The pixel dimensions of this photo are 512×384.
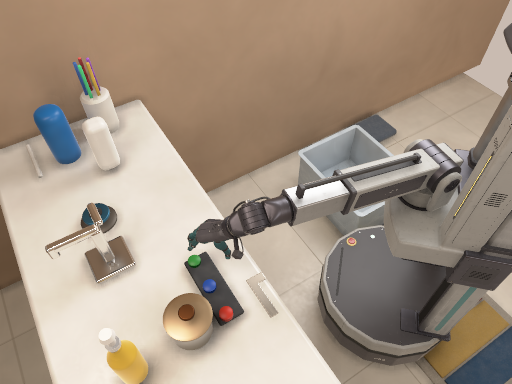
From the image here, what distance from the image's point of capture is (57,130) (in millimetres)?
1467

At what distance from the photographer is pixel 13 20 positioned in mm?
1373

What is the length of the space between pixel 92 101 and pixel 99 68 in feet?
0.556

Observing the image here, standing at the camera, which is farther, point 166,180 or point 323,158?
point 323,158

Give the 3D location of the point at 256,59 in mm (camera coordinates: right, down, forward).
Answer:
(2, -654, 2051)

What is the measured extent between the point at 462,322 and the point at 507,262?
2.985 ft

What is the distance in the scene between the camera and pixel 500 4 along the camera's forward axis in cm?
292.6

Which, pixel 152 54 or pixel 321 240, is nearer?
pixel 152 54

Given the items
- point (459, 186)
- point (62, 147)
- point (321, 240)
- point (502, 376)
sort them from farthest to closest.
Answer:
point (321, 240) > point (502, 376) > point (62, 147) > point (459, 186)

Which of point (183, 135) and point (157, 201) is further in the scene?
point (183, 135)

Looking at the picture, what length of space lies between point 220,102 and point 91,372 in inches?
55.04

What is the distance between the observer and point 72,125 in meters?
1.730

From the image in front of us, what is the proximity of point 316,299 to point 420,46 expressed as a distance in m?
1.809

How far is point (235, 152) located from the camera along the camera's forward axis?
2.440 m

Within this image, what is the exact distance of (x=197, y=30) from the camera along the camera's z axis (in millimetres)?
1767

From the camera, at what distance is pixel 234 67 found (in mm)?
2010

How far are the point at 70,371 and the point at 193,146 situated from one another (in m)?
1.334

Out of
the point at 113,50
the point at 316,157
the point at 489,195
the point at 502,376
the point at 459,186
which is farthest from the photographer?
the point at 316,157

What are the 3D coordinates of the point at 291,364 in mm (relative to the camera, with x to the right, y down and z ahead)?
(95, 462, 1113)

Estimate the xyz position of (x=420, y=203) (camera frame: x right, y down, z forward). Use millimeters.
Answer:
(535, 37, 1351)

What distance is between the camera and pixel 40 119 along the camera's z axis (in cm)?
142.6

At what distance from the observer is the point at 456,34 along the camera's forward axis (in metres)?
2.877

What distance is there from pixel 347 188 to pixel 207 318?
0.510 m
